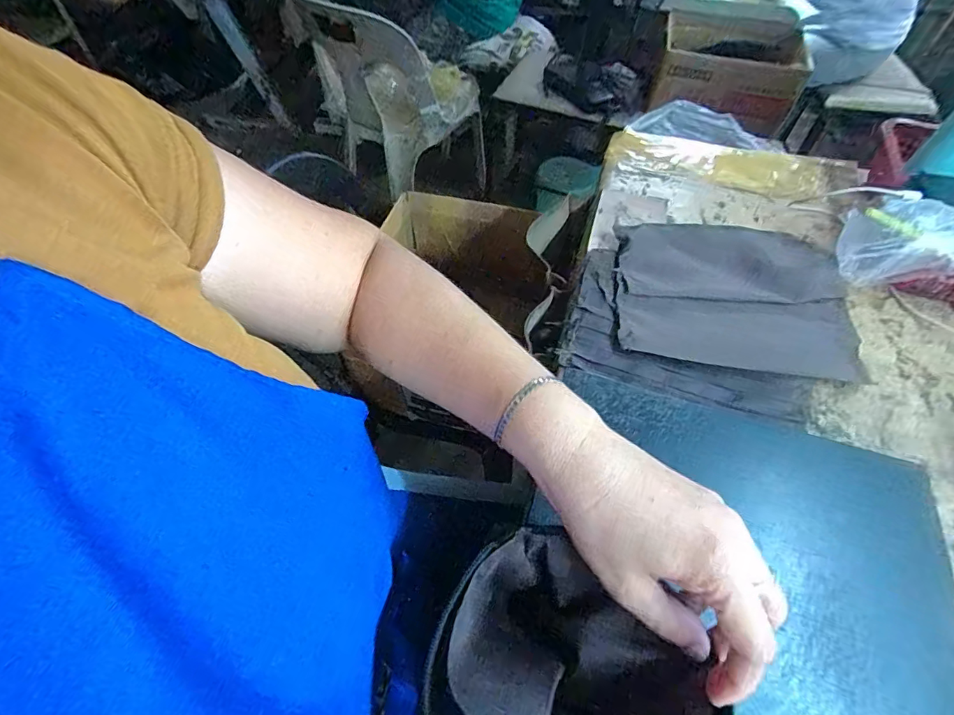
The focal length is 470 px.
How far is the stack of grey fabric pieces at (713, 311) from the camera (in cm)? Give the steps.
Edge pixels: (570, 303), (865, 371)
Physical size ≈ 30.9 cm
Apparent size = √((865 - 570)² + (371 - 303)²) = 303 px
Depth = focal length · physical size / apparent size = 470 · 30.9 / 303 = 47.9 cm
